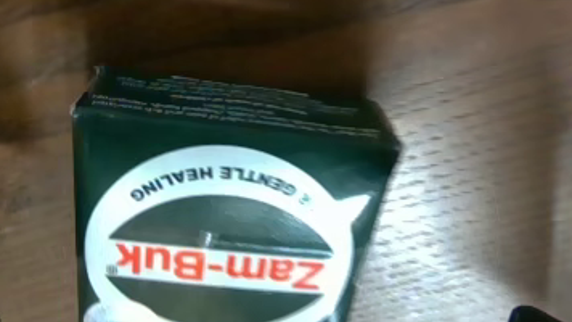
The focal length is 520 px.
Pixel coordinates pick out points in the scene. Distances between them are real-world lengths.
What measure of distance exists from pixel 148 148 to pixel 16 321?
0.09 meters

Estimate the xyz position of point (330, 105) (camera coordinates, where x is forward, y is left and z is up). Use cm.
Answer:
(11.4, -0.9, 1.2)

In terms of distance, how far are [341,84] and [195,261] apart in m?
0.05

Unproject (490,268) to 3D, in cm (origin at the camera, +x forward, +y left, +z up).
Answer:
(15.2, -5.7, -3.0)

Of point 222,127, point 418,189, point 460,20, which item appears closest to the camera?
point 222,127

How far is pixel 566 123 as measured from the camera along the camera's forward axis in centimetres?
13.2

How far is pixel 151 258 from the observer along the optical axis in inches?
4.20

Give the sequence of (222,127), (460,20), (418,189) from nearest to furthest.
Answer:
(222,127)
(460,20)
(418,189)

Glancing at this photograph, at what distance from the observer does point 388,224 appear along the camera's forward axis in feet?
0.47

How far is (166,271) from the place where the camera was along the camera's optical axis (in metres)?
0.11

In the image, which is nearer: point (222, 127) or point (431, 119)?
point (222, 127)

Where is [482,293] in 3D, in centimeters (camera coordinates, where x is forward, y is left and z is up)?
(15.6, -5.6, -3.8)

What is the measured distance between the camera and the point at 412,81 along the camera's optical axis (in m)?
0.12

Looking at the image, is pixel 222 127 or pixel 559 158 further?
pixel 559 158

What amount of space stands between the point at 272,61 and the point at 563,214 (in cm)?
9.0

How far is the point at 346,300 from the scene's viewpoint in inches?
4.58

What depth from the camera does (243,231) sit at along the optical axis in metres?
0.10

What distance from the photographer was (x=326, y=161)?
100 millimetres

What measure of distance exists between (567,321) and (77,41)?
159 mm

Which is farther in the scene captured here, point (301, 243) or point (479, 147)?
point (479, 147)

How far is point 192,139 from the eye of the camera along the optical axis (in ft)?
0.31
